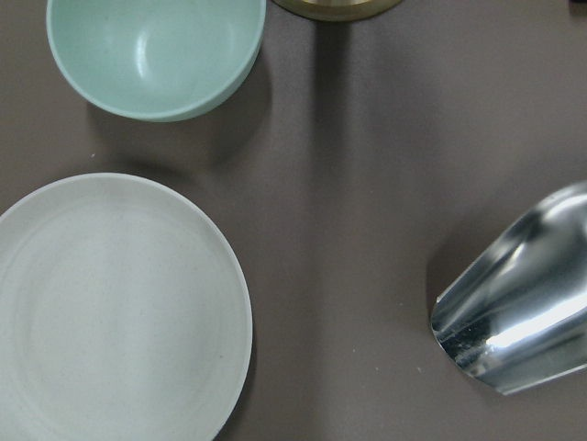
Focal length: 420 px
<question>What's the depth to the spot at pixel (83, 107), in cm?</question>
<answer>It's about 30.9 cm away.</answer>
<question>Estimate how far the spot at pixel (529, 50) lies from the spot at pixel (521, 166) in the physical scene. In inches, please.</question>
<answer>It comes to 3.2 in.</answer>
